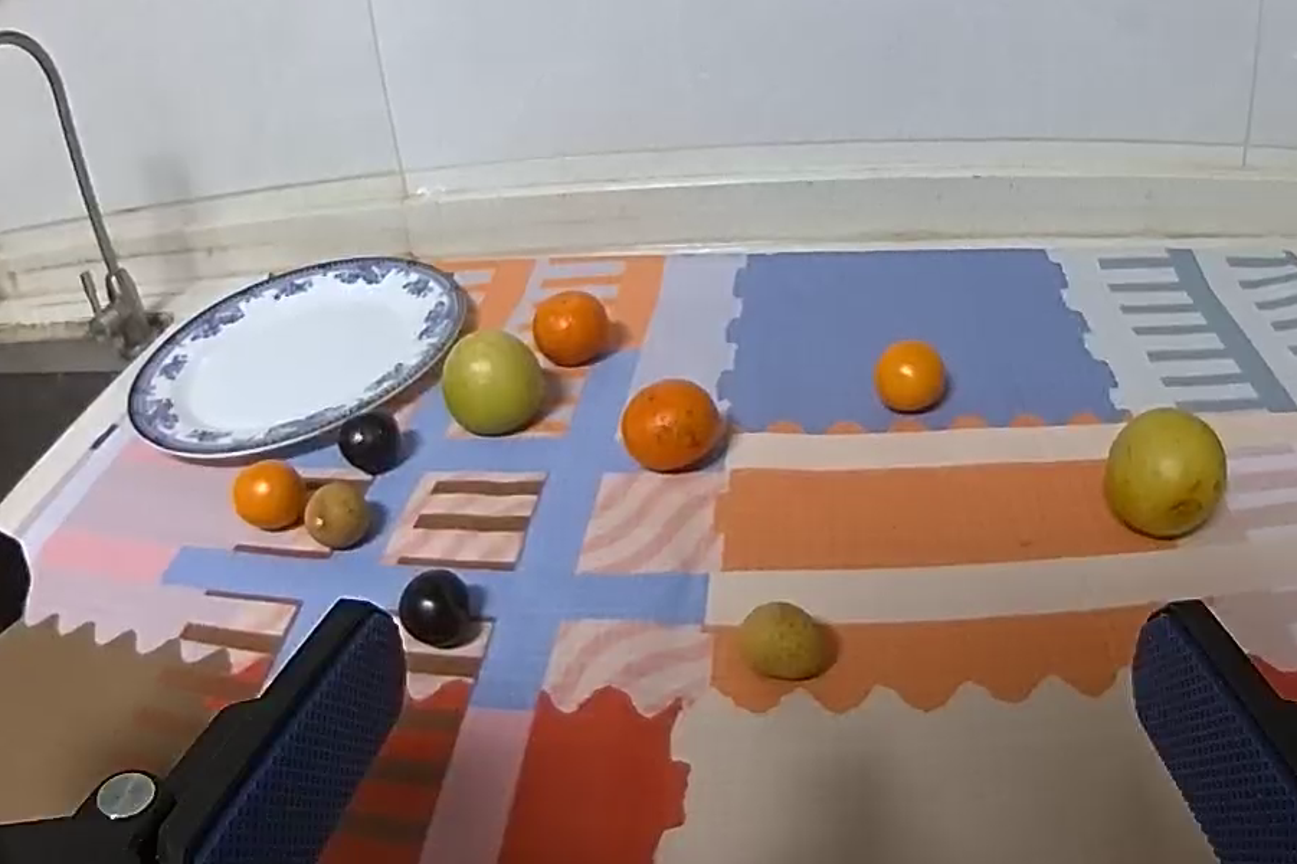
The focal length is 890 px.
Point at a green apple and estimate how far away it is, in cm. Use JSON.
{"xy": [494, 382], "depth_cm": 38.8}
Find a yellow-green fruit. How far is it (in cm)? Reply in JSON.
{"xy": [1168, 471], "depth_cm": 30.0}
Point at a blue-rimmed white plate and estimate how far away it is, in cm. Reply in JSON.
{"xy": [182, 411], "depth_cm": 42.3}
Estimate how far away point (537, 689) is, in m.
0.276
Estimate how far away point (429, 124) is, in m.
0.553
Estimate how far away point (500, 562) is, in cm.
33.0
